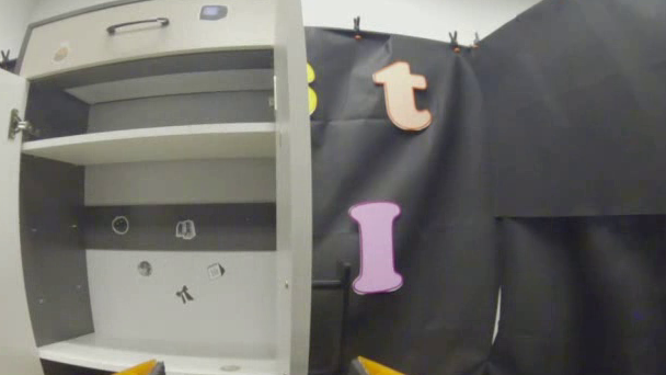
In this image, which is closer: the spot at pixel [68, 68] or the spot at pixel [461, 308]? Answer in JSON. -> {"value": "spot at pixel [68, 68]"}
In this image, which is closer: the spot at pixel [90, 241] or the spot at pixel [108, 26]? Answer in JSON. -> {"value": "spot at pixel [108, 26]"}
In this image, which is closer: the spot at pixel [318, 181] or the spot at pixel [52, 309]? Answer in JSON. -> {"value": "spot at pixel [52, 309]"}
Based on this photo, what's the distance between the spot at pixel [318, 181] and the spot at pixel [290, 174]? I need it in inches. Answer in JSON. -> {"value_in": 32}
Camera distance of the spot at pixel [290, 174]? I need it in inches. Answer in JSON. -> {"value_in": 10}
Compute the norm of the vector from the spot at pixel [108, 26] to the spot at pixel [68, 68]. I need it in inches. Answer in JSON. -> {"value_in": 5}
